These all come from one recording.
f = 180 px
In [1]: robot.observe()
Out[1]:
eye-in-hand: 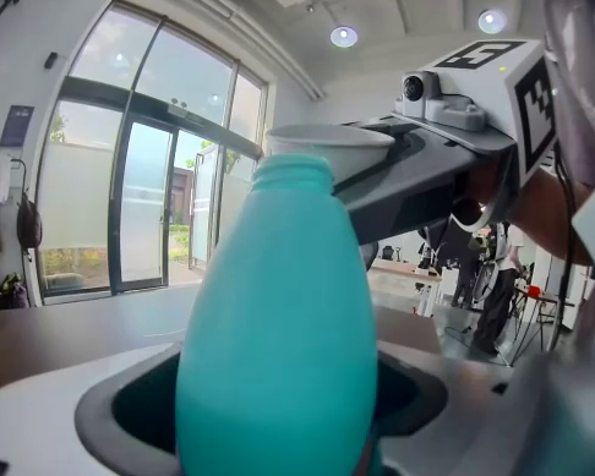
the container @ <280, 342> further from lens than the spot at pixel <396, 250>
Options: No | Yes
No
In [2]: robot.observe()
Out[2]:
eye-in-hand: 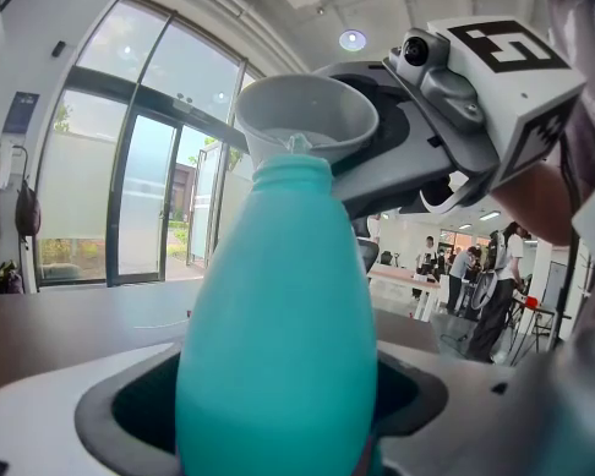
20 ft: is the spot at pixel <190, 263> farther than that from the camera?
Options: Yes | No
No
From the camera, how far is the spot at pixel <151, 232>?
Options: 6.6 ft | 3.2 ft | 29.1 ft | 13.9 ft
6.6 ft
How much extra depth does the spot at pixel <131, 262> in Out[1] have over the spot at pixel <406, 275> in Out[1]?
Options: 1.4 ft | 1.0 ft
1.0 ft
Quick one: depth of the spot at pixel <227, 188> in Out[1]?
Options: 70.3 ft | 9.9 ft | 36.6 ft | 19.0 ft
9.9 ft
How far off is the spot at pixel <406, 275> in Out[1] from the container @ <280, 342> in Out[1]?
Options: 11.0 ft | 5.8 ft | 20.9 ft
5.8 ft
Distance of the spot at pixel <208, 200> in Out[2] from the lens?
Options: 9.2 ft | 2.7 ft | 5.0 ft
9.2 ft
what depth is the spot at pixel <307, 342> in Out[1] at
0.2 ft.
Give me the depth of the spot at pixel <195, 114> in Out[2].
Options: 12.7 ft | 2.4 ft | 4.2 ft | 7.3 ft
7.3 ft
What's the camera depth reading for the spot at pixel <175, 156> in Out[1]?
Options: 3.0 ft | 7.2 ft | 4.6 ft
7.2 ft
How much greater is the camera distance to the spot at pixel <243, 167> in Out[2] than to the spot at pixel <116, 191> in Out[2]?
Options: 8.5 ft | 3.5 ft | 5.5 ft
5.5 ft
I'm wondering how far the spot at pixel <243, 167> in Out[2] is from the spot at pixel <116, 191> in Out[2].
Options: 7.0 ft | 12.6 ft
7.0 ft
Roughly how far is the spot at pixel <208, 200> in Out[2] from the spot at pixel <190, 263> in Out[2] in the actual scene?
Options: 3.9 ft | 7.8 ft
3.9 ft
